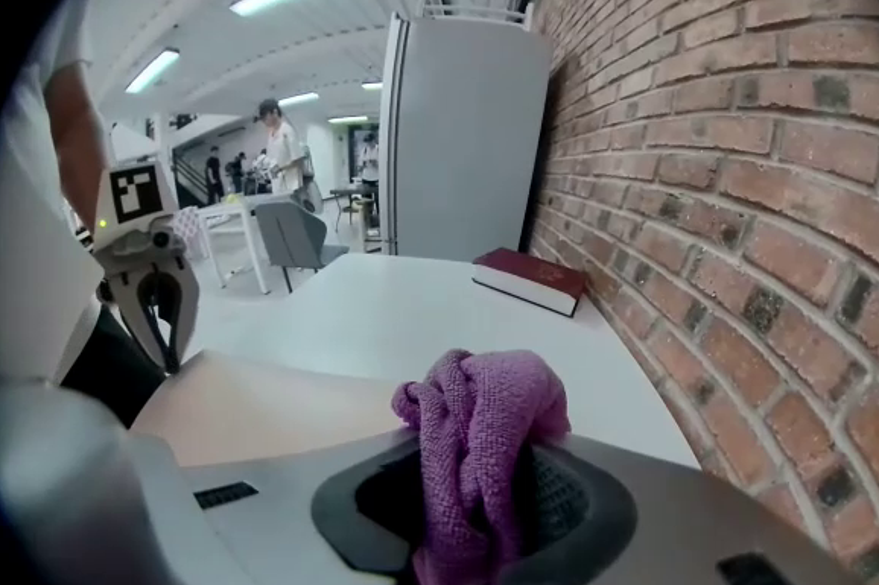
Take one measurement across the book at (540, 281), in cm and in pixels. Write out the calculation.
Real size ≈ 22.0 cm
Opposite edges: (478, 258), (580, 296)
Size in pixels = sqrt((580 - 478)^2 + (296 - 258)^2) = 109 px
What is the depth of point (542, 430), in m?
0.092
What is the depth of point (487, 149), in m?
0.718
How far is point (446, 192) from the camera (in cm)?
79.4
